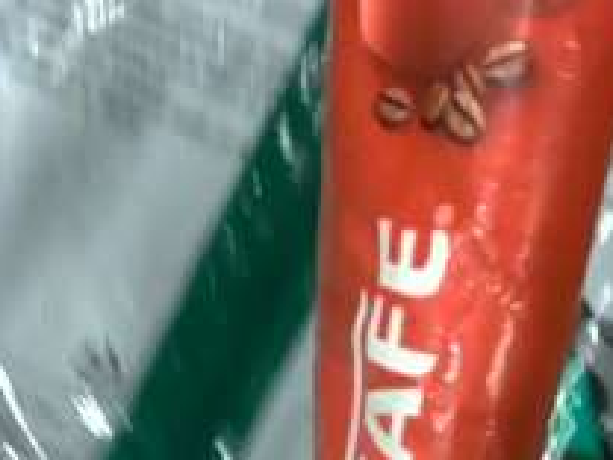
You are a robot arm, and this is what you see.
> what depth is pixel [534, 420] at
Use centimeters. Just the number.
8
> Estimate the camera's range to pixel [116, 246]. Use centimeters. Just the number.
15
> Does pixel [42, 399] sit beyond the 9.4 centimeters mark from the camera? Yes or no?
Yes
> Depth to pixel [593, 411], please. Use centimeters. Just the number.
13
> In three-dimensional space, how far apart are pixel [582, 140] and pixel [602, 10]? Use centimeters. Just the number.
1
